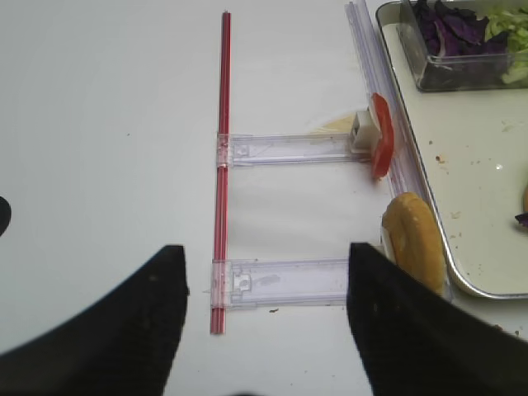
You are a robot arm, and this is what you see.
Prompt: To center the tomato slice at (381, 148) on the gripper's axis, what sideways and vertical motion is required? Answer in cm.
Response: Right 10.2 cm, down 3.2 cm

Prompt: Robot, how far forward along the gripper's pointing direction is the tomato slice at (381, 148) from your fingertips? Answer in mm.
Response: 231 mm

